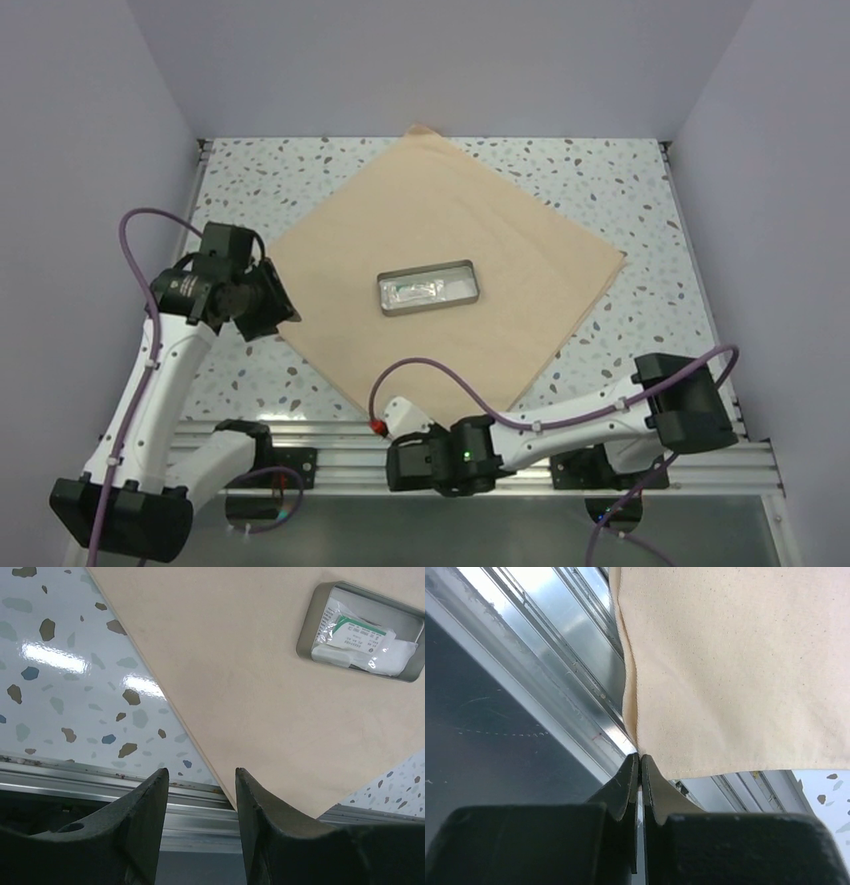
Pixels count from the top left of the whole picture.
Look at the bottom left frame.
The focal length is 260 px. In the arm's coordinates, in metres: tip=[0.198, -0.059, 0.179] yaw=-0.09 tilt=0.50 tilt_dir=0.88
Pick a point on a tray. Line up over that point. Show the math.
Tray: pixel (305, 633)
Going straight down, the gripper lands at: (164, 689)
Error right in the picture ≈ 0.169 m
Error up in the picture ≈ 0.058 m
Picture right, in the arm's axes = (cos(yaw), sin(yaw)) = (cos(-0.09), sin(-0.09)) = (0.996, -0.090)
Picture up, in the arm's axes = (-sin(yaw), cos(yaw)) = (0.090, 0.996)
Move = error right * picture right + error up * picture up = 0.169 * (0.996, -0.090) + 0.058 * (0.090, 0.996) = (0.174, 0.043) m
Goal = tip + move = (0.198, -0.059) + (0.174, 0.043) = (0.372, -0.016) m
Length of the move = sqrt(0.174^2 + 0.043^2) = 0.179 m
Lined up to begin with (within 0.02 m)? 0.179 >= 0.02, so no
